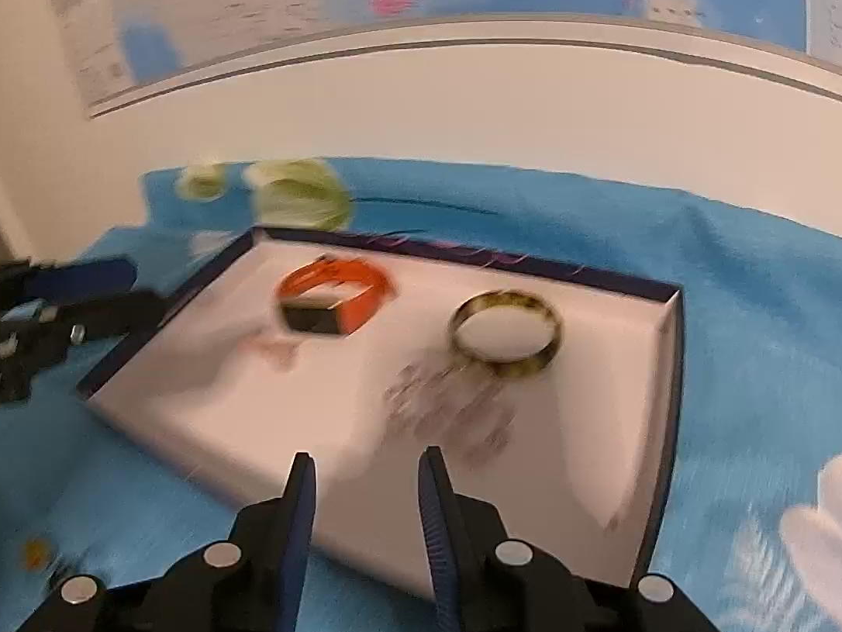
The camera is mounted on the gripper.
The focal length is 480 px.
### which direction does the blue cloth seen at (759, 395) need to be dragged to reach the orange watch, right or left?
left

### Is the orange watch more than 0.043 m in width? True or false?
true

### Relative to the orange watch, is the blue cloth seen at (759, 395) closer to or farther from the camera?
closer

